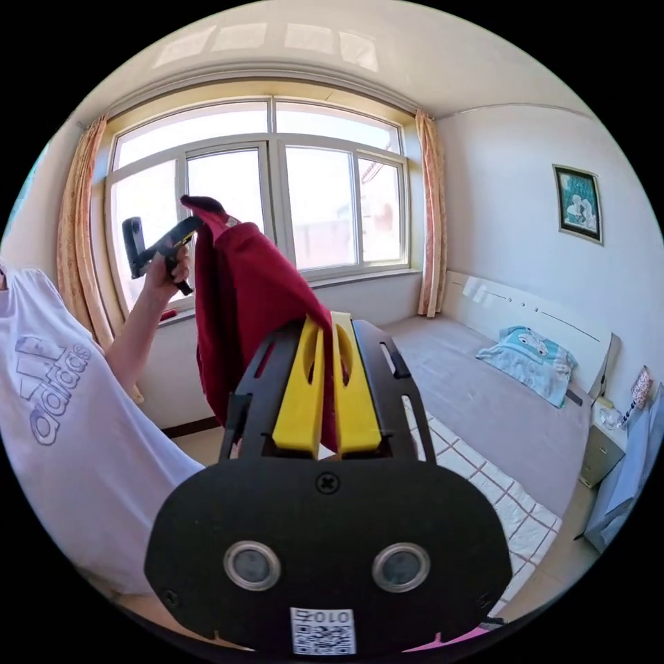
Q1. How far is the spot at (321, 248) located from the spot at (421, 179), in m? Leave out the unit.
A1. 1.56

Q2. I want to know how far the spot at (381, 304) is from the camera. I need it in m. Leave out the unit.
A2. 2.05

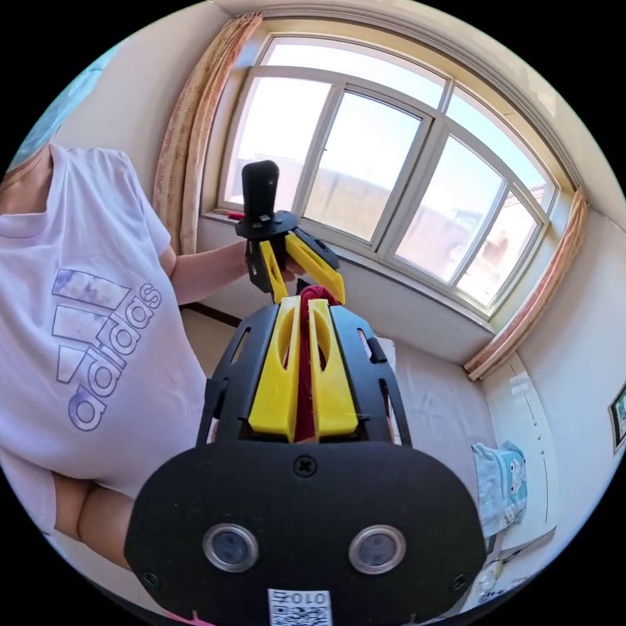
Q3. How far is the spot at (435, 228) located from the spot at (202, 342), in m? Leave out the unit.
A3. 2.57

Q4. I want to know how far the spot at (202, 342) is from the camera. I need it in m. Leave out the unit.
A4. 1.85

